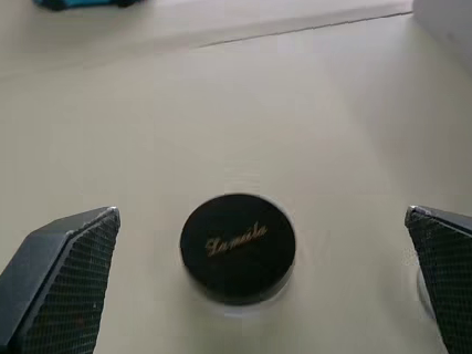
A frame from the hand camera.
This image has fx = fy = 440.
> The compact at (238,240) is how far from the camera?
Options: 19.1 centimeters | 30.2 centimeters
19.1 centimeters
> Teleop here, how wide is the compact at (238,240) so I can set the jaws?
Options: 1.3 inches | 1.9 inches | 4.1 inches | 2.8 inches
1.9 inches
